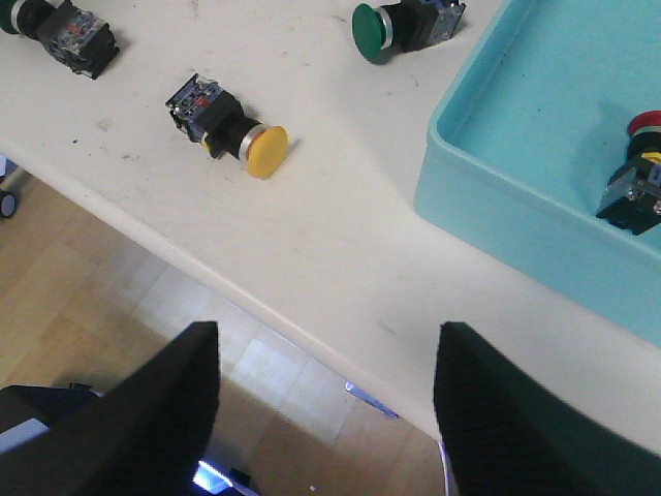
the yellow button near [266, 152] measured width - 0.04 m
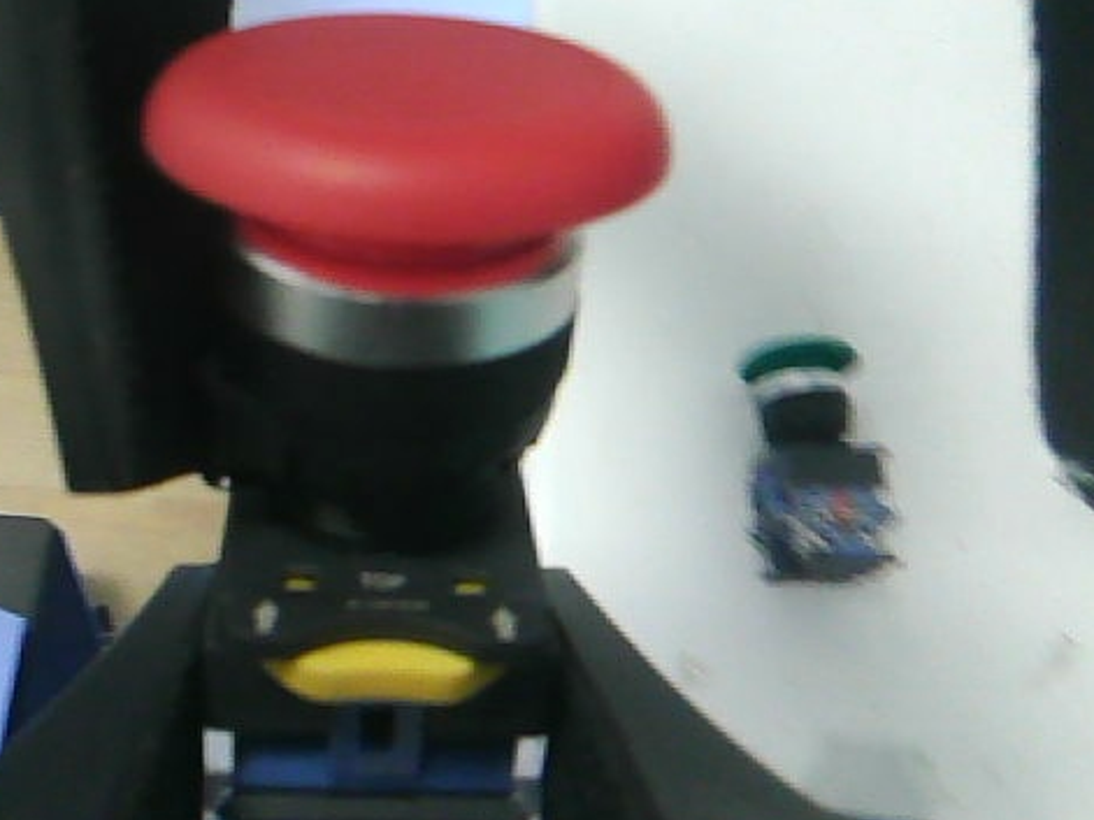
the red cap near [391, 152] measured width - 0.04 m
